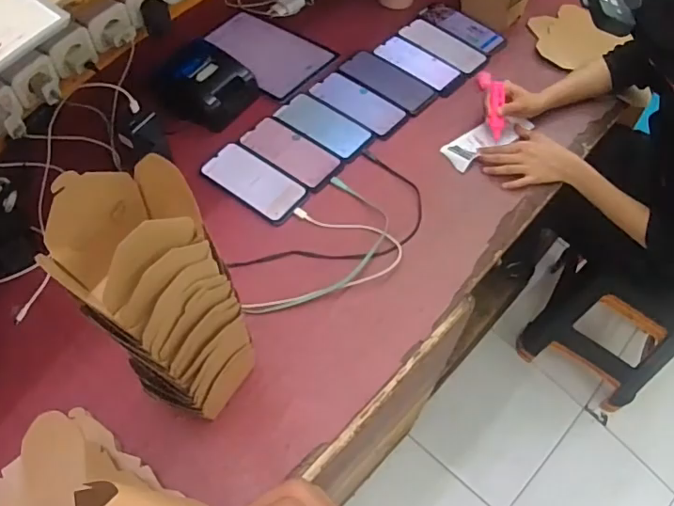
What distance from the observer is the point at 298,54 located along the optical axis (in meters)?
1.015

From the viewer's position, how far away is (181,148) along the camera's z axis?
859 mm

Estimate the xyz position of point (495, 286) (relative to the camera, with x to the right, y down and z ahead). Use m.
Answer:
(0.403, 0.075, 1.433)

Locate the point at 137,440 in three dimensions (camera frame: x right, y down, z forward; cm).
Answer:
(-25.3, 22.9, 66.9)

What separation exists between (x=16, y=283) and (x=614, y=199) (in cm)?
91.6

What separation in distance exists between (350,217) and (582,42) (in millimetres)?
639

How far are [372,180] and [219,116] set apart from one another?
26.2 centimetres

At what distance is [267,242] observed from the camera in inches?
31.98

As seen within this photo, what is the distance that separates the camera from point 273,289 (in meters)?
0.775

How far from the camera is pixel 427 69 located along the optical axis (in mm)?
993

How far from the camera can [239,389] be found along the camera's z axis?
2.327 ft

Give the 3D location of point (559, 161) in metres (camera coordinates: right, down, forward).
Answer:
(0.337, -0.151, 0.834)

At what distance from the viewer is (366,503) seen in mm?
1324

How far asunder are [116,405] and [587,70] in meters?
0.929

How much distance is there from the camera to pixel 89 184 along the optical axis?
45.6 cm

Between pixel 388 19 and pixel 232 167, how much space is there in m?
0.461

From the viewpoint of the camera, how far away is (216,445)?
2.206 feet
